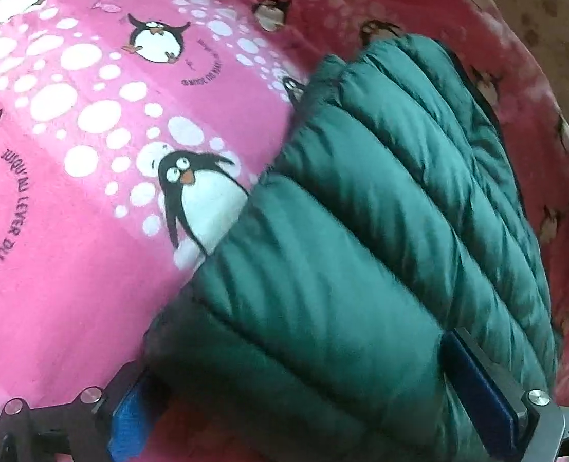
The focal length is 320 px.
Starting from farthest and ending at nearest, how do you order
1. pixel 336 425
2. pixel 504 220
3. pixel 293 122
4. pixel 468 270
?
pixel 293 122 > pixel 504 220 > pixel 468 270 > pixel 336 425

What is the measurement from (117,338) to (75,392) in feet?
0.08

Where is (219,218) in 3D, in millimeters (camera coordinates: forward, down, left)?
(130, -5, 27)

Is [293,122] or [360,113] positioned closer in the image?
[360,113]

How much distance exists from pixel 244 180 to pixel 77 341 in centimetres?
10.0

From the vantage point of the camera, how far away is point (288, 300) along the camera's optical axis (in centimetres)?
7.7

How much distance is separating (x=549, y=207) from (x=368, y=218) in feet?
1.12

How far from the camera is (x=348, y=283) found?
0.09 m

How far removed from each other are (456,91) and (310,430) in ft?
0.63

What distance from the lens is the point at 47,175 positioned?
91 millimetres

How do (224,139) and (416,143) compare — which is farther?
(224,139)

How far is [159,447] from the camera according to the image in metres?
0.09

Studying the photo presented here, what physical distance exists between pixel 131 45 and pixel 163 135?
0.07m

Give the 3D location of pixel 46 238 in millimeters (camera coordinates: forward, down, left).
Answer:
(84, 1, 79)

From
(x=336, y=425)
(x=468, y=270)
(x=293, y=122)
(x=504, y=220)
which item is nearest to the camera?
(x=336, y=425)

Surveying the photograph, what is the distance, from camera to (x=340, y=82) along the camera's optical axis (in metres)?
0.12

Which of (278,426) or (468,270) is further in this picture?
(468,270)

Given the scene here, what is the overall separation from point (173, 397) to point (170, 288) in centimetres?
3.9

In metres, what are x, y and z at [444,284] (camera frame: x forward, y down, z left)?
(0.102, 0.019, -0.057)

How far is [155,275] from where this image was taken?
0.10 m

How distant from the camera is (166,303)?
10.2 cm

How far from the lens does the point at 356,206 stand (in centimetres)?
9.4

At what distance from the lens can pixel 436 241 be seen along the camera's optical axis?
103mm
